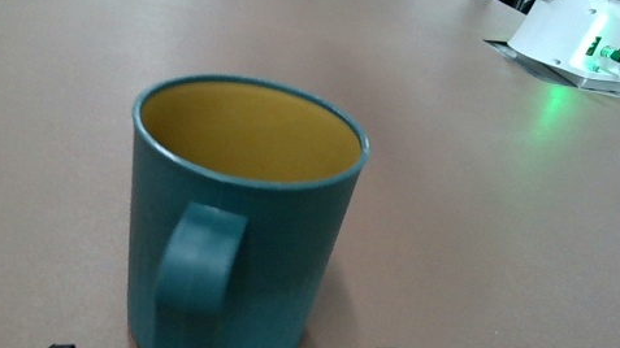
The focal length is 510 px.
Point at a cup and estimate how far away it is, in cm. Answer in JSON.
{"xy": [248, 164], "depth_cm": 21.9}
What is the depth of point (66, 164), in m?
0.297
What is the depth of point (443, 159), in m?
0.404
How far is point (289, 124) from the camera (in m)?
0.209
